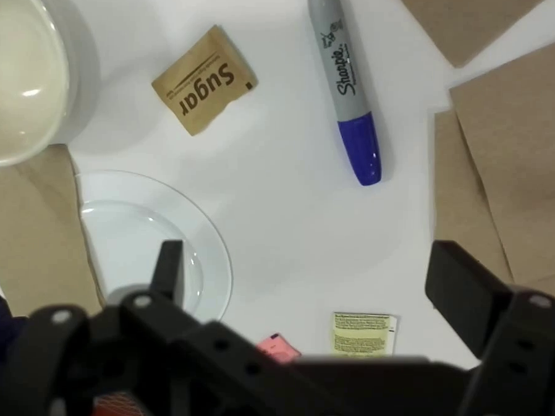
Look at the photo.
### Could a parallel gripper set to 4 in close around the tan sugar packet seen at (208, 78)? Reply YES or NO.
YES.

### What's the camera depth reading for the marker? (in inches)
11.8

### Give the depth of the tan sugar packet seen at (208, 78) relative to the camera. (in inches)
12.2

